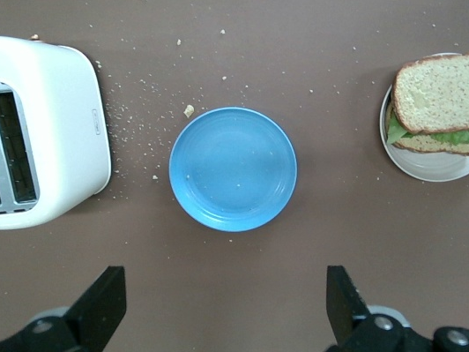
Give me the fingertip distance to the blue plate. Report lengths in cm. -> 38.4 cm, roughly.
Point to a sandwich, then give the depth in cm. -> x=448, y=93, 47.7 cm
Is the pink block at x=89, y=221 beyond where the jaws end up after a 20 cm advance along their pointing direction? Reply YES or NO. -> I can't find the pink block in this picture.
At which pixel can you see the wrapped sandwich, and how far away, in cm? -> I'd need a view that shows the wrapped sandwich, and this one doesn't.
